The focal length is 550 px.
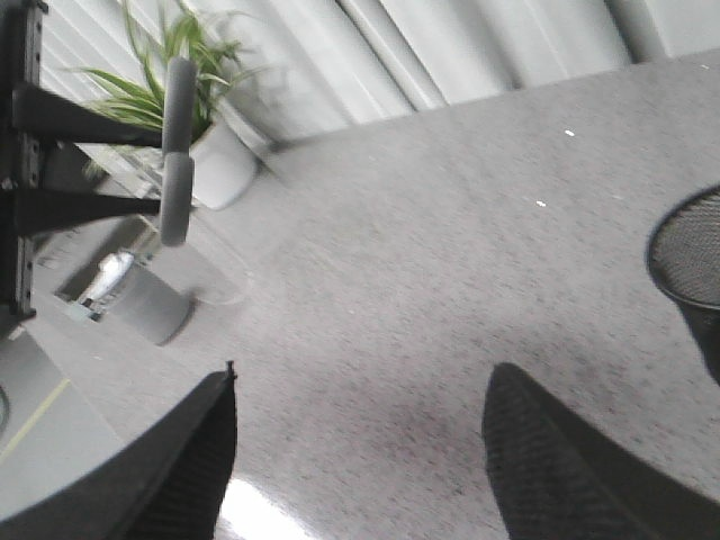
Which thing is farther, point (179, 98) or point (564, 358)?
point (564, 358)

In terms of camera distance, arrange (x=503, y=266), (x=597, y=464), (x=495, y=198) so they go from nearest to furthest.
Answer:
(x=597, y=464) → (x=503, y=266) → (x=495, y=198)

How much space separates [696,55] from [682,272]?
365 millimetres

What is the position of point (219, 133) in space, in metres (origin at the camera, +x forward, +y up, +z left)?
(1.081, 0.244, 0.282)

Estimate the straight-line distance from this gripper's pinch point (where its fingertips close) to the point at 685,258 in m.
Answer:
0.264

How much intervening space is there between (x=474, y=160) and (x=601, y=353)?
34.1cm

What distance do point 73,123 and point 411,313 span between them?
1.177 ft

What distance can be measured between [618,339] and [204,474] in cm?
36.9

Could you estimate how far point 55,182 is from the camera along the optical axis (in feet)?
0.936

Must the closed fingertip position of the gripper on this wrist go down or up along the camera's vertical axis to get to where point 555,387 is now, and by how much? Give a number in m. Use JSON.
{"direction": "down", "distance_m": 0.062}

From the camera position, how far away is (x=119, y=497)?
7.0 centimetres

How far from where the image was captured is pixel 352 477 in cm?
46.0

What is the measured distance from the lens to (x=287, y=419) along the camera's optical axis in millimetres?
564

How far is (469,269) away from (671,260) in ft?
0.820

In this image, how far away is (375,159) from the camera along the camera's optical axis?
33.88 inches

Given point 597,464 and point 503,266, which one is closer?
point 597,464

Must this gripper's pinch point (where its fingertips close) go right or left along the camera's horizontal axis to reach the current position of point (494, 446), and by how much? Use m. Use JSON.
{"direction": "right", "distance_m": 0.025}

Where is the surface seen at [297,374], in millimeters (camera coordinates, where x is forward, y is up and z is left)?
(605, -127, 73)

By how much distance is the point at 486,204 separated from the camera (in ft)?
1.978

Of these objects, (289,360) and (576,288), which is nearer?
(576,288)

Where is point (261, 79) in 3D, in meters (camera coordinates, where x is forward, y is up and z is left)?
(1.040, 0.336, 0.193)

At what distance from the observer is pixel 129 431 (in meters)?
0.755

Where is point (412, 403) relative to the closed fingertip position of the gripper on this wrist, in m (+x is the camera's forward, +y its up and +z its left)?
(0.356, -0.093, -0.040)

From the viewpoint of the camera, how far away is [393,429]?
46.7 cm

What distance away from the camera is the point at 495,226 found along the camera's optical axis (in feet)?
1.861

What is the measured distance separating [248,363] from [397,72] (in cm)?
47.3

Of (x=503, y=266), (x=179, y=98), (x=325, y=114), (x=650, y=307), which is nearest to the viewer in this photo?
(x=179, y=98)
